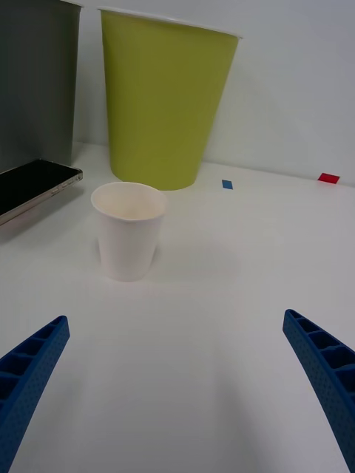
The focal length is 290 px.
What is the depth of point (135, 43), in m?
0.35
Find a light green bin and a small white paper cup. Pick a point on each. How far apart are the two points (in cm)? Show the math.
Light green bin: at (166, 103), depth ≈ 39.3 cm
Small white paper cup: at (127, 229), depth ≈ 25.1 cm
Offset in the image plane ≈ 17.7 cm
Depth offset = 39.3 - 25.1 = 14.2 cm
Distance = √(offset in the image plane² + depth offset²) = √(17.7² + 14.2²) = 22.7 cm
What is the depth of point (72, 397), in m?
0.20
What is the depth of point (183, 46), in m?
0.35
